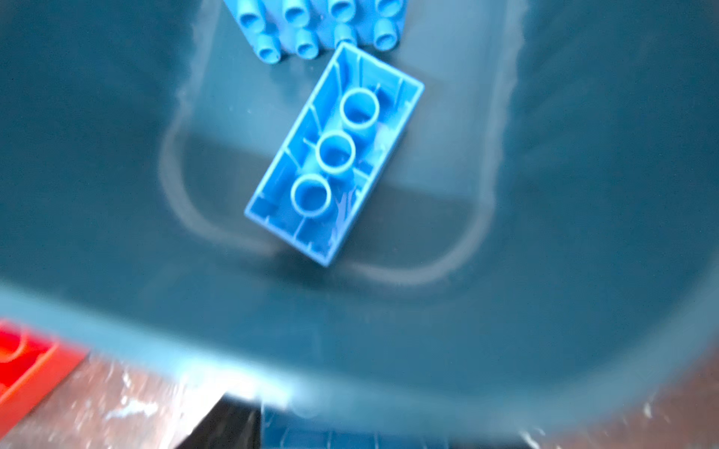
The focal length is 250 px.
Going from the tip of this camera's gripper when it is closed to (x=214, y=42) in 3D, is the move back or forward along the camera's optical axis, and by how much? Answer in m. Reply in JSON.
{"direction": "forward", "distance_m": 0.019}

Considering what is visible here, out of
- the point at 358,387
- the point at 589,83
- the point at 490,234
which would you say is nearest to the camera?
the point at 358,387

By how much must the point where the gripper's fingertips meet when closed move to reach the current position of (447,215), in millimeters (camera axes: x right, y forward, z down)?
(40, 7, -54)

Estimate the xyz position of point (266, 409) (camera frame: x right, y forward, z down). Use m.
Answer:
(-0.025, 0.076, 0.052)

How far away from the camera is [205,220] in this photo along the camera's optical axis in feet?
0.342

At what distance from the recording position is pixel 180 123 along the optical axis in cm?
10.9

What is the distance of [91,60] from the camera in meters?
0.080

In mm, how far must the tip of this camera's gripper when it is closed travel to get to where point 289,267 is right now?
42

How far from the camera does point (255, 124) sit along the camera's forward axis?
110 mm

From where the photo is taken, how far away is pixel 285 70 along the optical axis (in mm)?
111

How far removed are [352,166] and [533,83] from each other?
7.6cm

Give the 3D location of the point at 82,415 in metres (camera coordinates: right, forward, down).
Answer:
(-0.112, 0.106, 0.075)

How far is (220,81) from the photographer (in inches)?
4.40

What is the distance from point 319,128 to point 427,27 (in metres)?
0.067

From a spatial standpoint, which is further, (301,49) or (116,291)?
(301,49)

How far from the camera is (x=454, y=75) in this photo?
0.108m

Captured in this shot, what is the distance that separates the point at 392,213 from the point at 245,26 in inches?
3.32

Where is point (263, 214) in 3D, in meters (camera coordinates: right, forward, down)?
(-0.029, 0.086, -0.004)

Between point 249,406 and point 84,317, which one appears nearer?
point 84,317

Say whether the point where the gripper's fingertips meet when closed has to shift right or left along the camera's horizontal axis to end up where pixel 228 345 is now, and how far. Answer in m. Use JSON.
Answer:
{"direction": "left", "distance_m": 0.019}

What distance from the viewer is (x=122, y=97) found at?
0.090 m

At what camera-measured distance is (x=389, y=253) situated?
0.101 m

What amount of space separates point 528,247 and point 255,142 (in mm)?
107

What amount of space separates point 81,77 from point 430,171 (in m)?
0.120

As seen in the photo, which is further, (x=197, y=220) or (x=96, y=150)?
(x=197, y=220)

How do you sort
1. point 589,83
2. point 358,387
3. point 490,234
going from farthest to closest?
point 490,234
point 589,83
point 358,387
